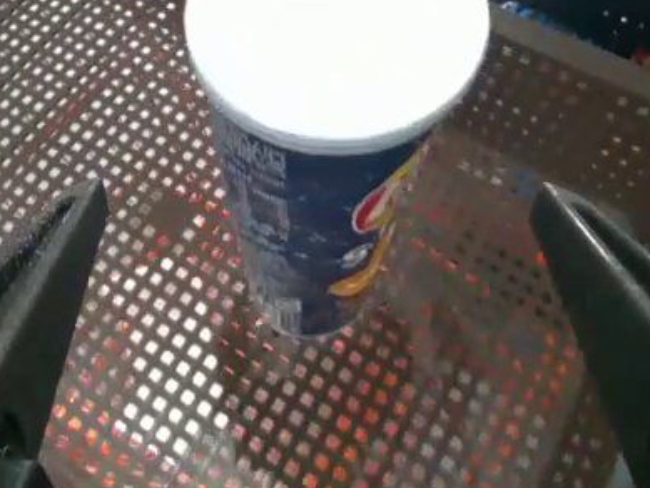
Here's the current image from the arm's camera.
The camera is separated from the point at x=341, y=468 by thirty centimetres.
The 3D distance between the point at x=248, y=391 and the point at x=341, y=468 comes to six centimetres.
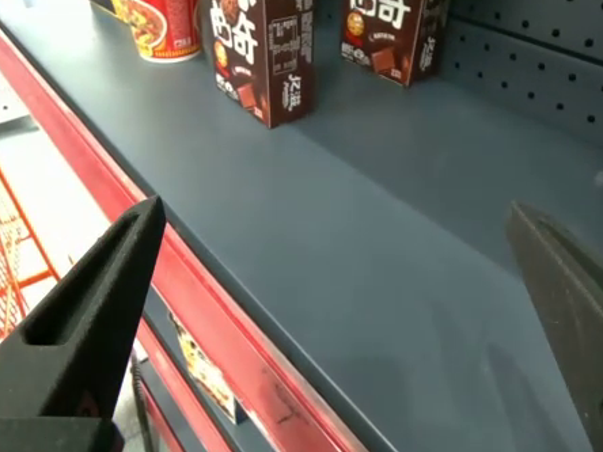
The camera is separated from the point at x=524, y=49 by thirty-six centimetres.
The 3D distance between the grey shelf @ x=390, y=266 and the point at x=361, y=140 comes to thirteen centimetres.
